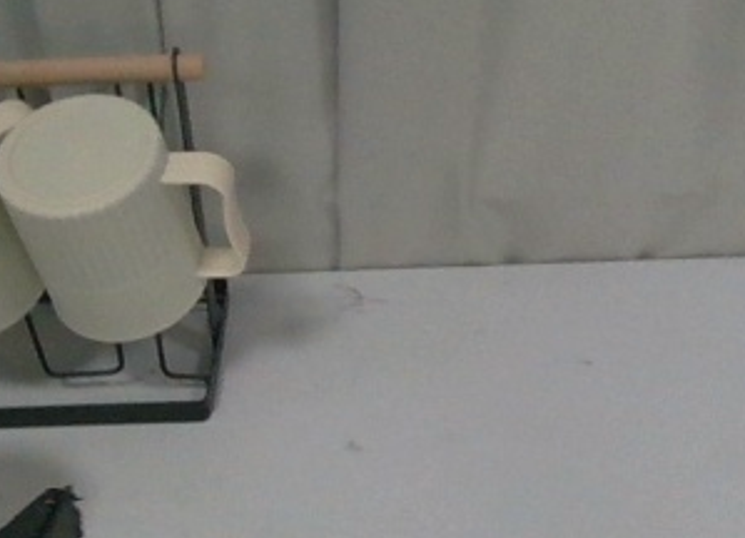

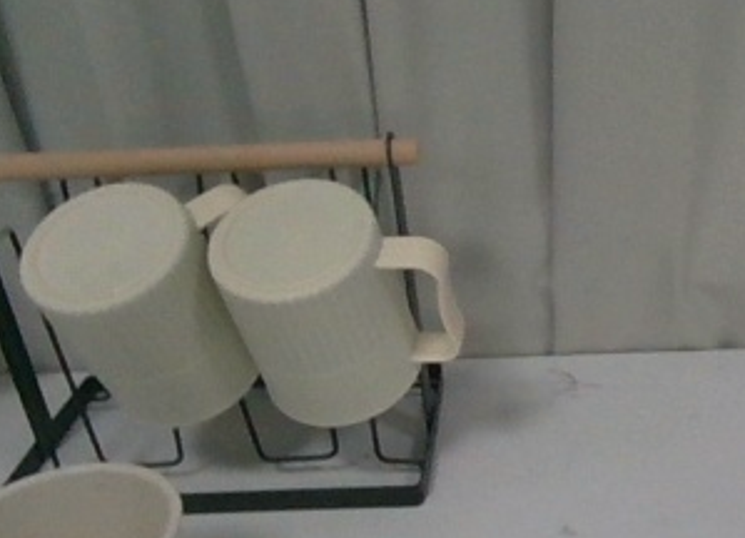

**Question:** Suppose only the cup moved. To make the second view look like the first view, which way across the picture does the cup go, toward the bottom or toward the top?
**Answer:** toward the top

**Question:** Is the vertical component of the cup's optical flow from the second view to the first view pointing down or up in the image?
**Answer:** up

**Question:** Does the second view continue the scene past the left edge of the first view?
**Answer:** yes

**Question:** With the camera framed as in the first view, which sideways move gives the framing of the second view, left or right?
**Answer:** left

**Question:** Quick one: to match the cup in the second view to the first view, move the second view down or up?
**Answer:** up

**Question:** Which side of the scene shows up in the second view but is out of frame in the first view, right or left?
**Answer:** left

